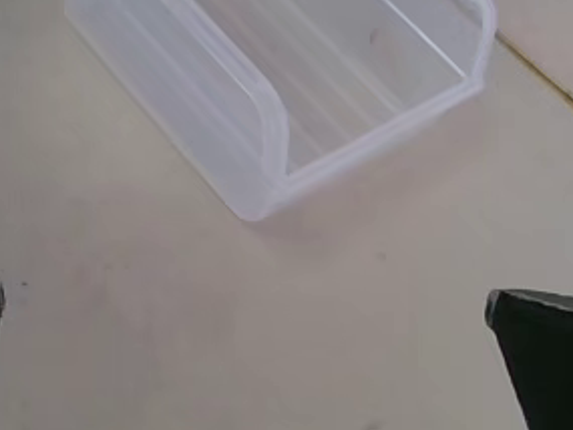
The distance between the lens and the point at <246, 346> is 19.3 cm.
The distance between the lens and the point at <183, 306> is 19.2 cm.
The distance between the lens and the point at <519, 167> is 28.1 cm.
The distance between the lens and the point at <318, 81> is 26.1 cm.
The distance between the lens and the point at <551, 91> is 31.8 cm.
